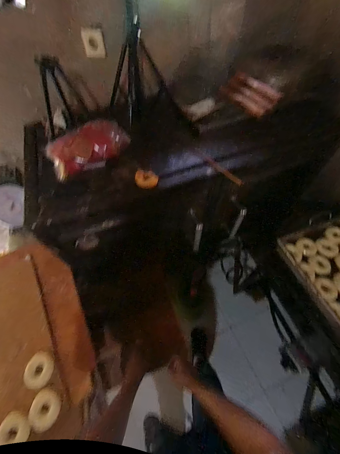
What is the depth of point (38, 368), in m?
0.645
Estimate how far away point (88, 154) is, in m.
0.658
